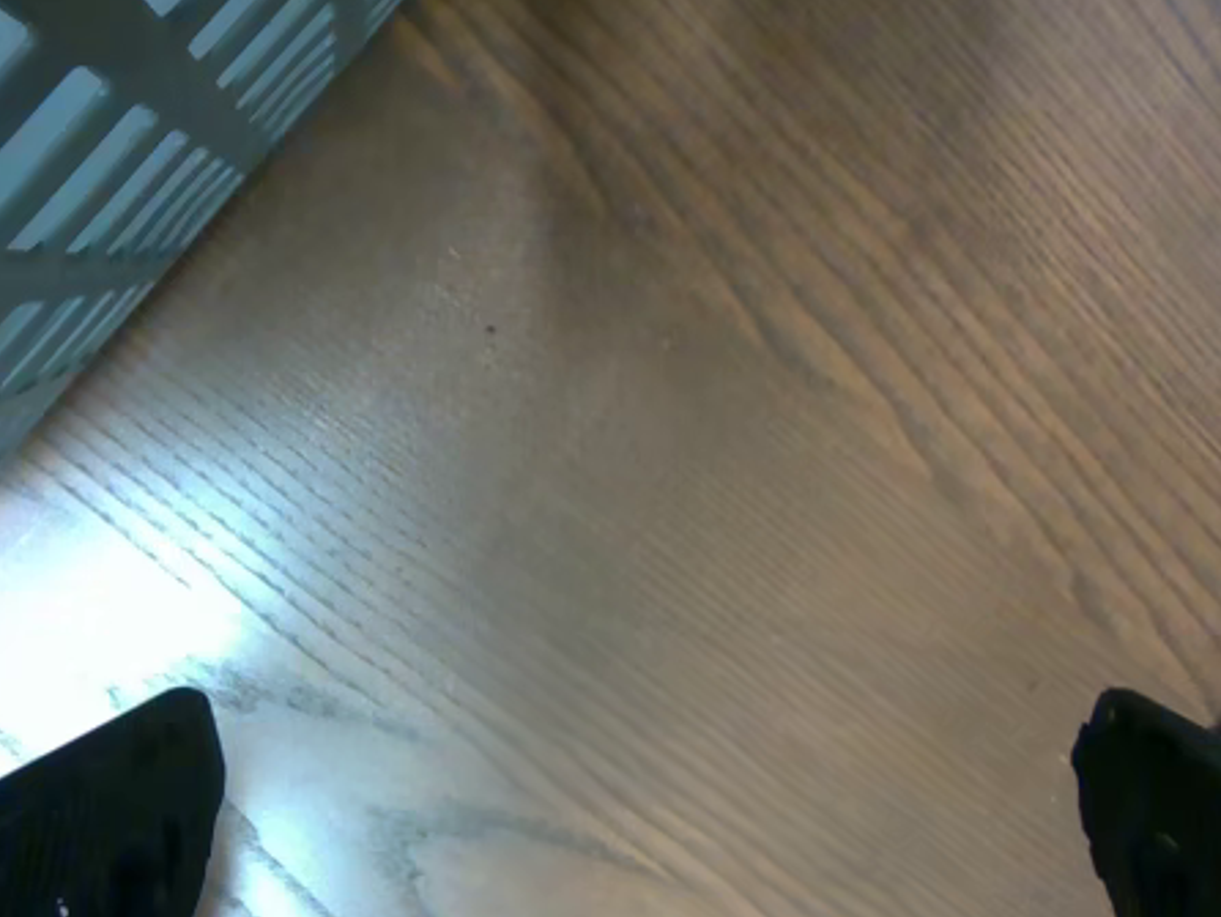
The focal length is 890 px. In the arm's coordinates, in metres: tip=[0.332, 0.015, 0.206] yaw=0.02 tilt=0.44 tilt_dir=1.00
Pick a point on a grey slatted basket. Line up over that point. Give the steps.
Grey slatted basket: pixel (36, 88)
Going straight down, the gripper lands at: (476, 467)
Offset right in the picture ≈ -0.068 m
Offset up in the picture ≈ 0.073 m
Picture right, in the arm's axes = (cos(yaw), sin(yaw)) = (cos(0.02), sin(0.02)) = (1.000, 0.020)
Picture up, in the arm's axes = (-sin(yaw), cos(yaw)) = (-0.020, 1.000)
Move = offset right × picture right + offset up × picture up = -0.068 × (1.000, 0.020) + 0.073 × (-0.020, 1.000) = (-0.069, 0.072) m
New position = tip + move = (0.332, 0.015) + (-0.069, 0.072) = (0.263, 0.087) m
Distance to move = √((-0.069)² + 0.072²) = 0.100 m
Already lined up (within 0.02 m)? 0.100 ≥ 0.02, so no
